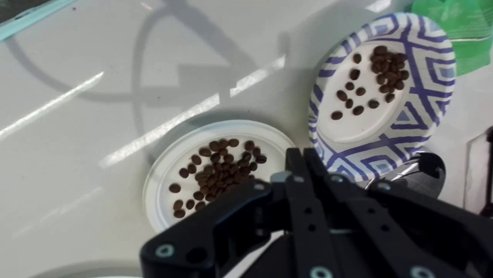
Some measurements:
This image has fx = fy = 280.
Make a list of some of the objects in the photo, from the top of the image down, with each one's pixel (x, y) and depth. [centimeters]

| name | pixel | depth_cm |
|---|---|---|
| green plastic bag | [468, 24] | 24.1 |
| brown coffee bean | [381, 50] | 24.5 |
| brown coffee bean | [354, 74] | 25.1 |
| brown coffee bean | [340, 94] | 25.6 |
| brown coffee bean | [336, 115] | 26.5 |
| blue patterned paper bowl | [358, 135] | 28.6 |
| brown coffee bean | [249, 145] | 25.0 |
| brown coffee bean | [183, 172] | 24.6 |
| white paper plate | [163, 185] | 24.4 |
| brown coffee bean | [175, 188] | 25.0 |

